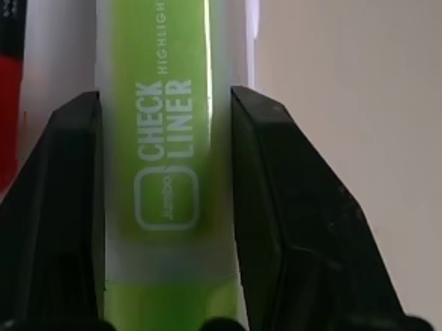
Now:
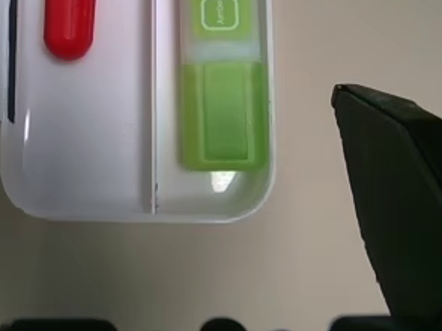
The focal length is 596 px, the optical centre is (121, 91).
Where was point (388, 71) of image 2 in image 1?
[400, 207]
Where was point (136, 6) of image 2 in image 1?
hidden
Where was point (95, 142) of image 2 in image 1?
hidden
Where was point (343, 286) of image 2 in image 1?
out of view
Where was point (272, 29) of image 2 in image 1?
hidden
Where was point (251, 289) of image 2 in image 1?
out of view
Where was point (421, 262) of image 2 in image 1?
on the gripper
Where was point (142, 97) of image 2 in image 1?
hidden
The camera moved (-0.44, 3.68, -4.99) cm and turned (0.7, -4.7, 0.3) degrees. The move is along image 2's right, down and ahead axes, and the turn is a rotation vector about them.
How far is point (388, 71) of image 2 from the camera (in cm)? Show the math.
Same point in image 1: (400, 207)
Lens distortion: small
Corrected for the turn = (400, 207) rotated by (-0.7, 4.7, -0.3) degrees = (464, 218)
Shift in y = 218 − 71 = 147 px
Pixels from centre = 218 − 91 = 127 px
Depth = (focal length × move down − pixels from centre × move ahead) / shift = (596 × 3.68 − 127 × (-4.99)) / 147 = (2193.28 − (-633.73)) / 147 = 2827.01 / 147 = 19.2 cm
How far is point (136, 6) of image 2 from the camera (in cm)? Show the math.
Same point in image 1: hidden, so can't triangulate
Estimated depth ≈ 19.5 cm
